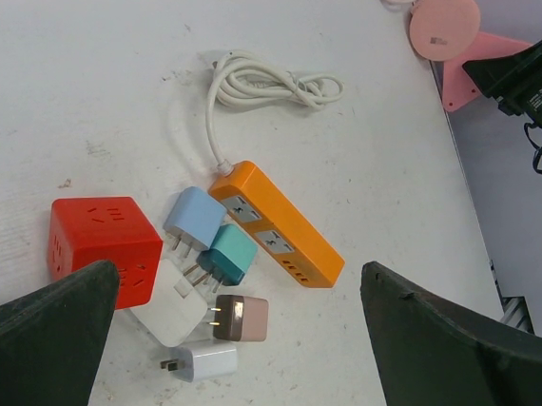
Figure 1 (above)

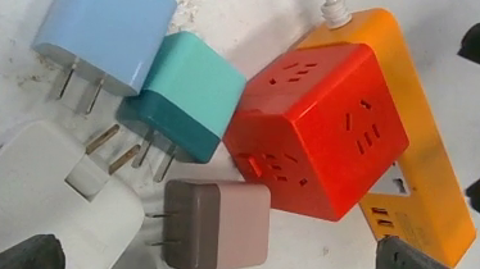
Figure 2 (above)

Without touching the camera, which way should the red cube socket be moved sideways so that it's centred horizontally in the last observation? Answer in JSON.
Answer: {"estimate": "left"}
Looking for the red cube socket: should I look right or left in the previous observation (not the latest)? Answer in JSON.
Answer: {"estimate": "left"}
